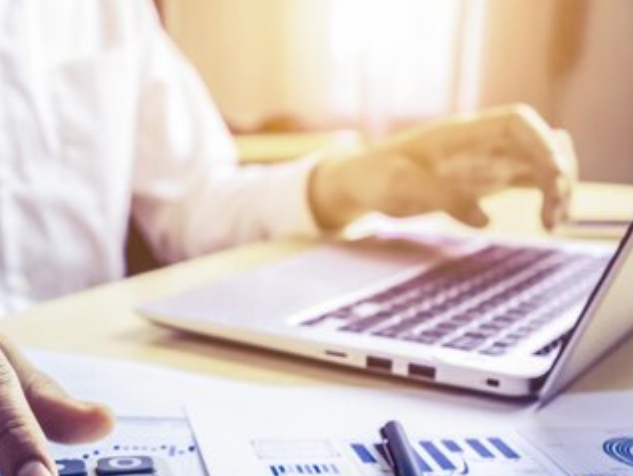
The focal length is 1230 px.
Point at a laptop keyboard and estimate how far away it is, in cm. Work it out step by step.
Position in the image: (474, 297)
Edges: (307, 325), (602, 269)
Apparent span = sqrt((602 - 307)^2 + (325 - 269)^2) = 300 px
Physical span: about 15.0 cm
Depth = focal length * physical span / apparent span = 1230 * 15.0 / 300 = 61.5 cm
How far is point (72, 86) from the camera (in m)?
0.874
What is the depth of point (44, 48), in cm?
85.6
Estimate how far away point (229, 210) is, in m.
0.922
